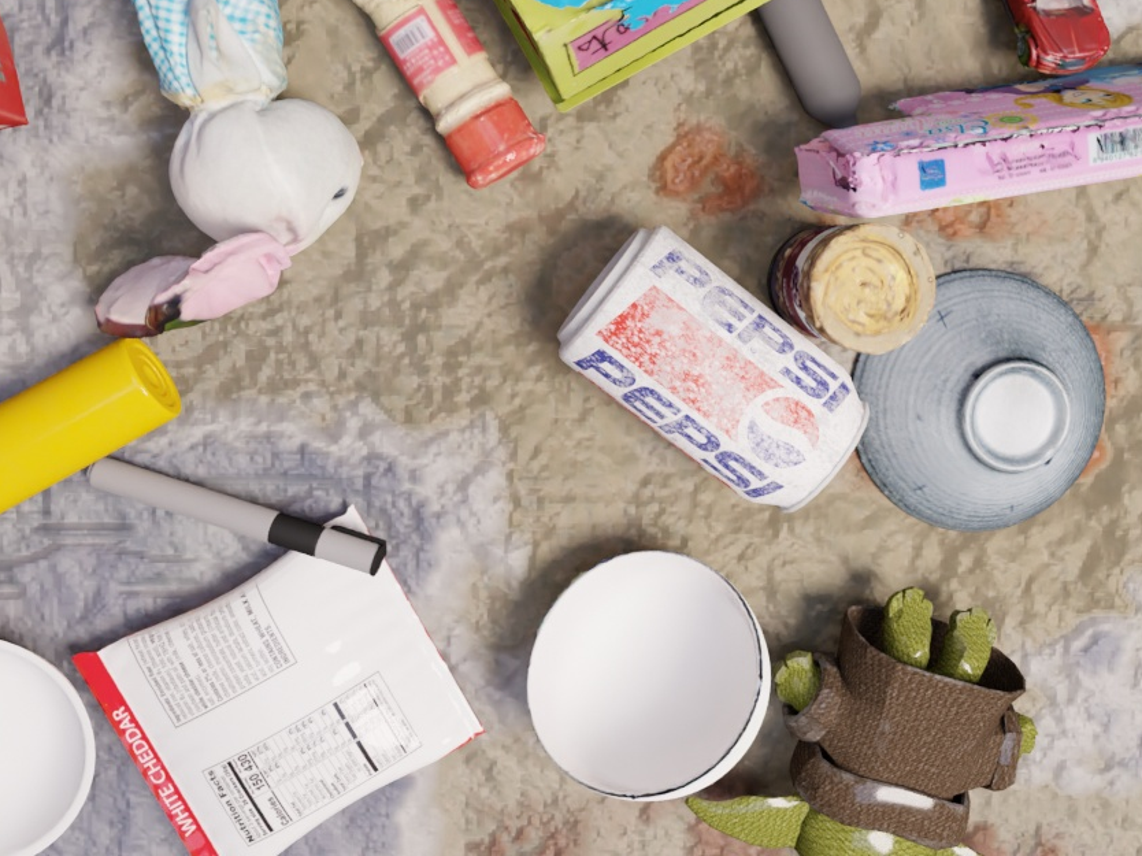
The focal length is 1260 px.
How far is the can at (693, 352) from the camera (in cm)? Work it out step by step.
Edge pixels: (594, 279), (839, 470)
Actual size ≈ 14.6 cm
Apparent size = √((839 − 594)² + (470 − 279)²) = 311 px
Depth = focal length × actual size ÷ apparent size = 1260 × 14.6 ÷ 311 = 59.2 cm
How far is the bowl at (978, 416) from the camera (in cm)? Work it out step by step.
Edge pixels: (978, 269), (978, 531)
Actual size ≈ 12.9 cm
Apparent size = 531 − 269 = 262 px
Depth = focal length × actual size ÷ apparent size = 1260 × 12.9 ÷ 262 = 62.0 cm
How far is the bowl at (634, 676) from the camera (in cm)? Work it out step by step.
Edge pixels: (648, 550), (648, 802)
Actual size ≈ 12.0 cm
Apparent size = 802 − 550 = 252 px
Depth = focal length × actual size ÷ apparent size = 1260 × 12.0 ÷ 252 = 60.0 cm
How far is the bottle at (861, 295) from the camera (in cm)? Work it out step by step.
Edge pixels: (767, 287), (936, 287)
Actual size ≈ 7.8 cm
Apparent size = 936 − 767 = 169 px
Depth = focal length × actual size ÷ apparent size = 1260 × 7.8 ÷ 169 = 58.2 cm
